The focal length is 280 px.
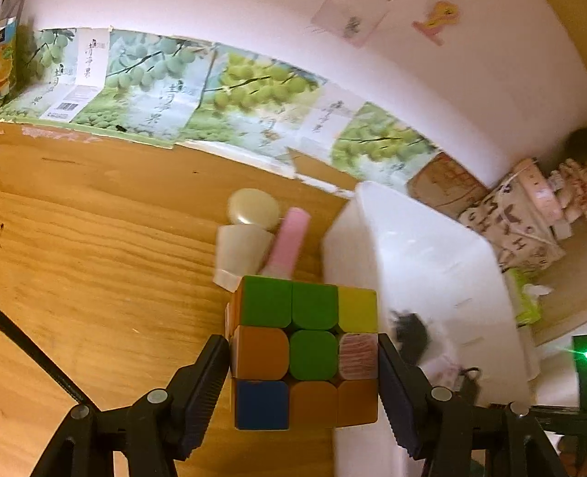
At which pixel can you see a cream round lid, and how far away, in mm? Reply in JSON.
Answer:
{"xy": [251, 206], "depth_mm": 274}

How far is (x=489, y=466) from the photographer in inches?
1.79

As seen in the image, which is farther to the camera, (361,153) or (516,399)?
(361,153)

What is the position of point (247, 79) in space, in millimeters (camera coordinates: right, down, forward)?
(-61, -216, 335)

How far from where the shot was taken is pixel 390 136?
401 mm

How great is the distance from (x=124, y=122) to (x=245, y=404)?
0.350 meters

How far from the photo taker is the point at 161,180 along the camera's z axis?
0.267 metres

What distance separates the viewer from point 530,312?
37.8 cm

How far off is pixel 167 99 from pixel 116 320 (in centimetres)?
31.2

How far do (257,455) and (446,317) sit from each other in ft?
0.988

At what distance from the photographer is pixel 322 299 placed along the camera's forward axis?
100 millimetres

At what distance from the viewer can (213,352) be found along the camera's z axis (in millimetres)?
92

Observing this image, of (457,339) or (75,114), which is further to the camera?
(457,339)

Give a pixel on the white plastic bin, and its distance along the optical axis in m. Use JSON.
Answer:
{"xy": [424, 264], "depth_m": 0.372}

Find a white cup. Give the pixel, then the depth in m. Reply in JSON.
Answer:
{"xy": [240, 254], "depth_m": 0.230}

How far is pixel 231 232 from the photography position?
0.793ft

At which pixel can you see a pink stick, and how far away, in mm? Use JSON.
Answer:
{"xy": [291, 240], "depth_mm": 264}

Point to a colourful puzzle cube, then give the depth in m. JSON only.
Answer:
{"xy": [304, 350], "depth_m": 0.091}

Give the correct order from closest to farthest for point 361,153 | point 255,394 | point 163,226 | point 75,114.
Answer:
1. point 255,394
2. point 163,226
3. point 75,114
4. point 361,153

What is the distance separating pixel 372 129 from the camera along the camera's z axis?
1.294 ft

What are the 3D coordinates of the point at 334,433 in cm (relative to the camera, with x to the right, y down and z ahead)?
(3.4, 16.3, 19.5)

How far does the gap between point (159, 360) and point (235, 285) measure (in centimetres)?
8.5
